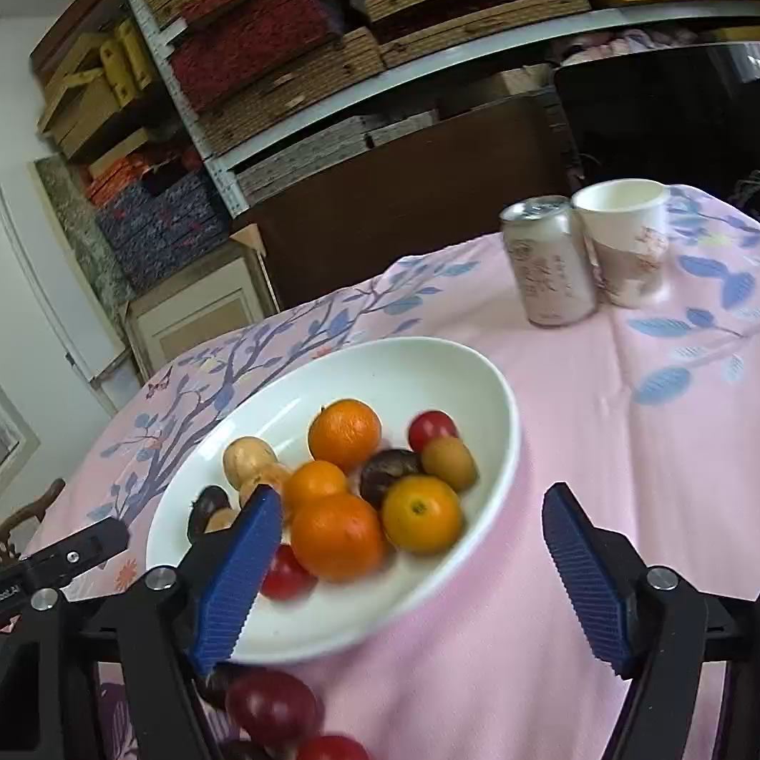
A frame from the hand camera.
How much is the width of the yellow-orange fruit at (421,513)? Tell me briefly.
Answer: About 3.6 centimeters.
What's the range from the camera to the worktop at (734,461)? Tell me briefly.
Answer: Its depth is about 16.6 centimeters.
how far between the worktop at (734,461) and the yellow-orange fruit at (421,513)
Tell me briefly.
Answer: I get 15.1 centimeters.
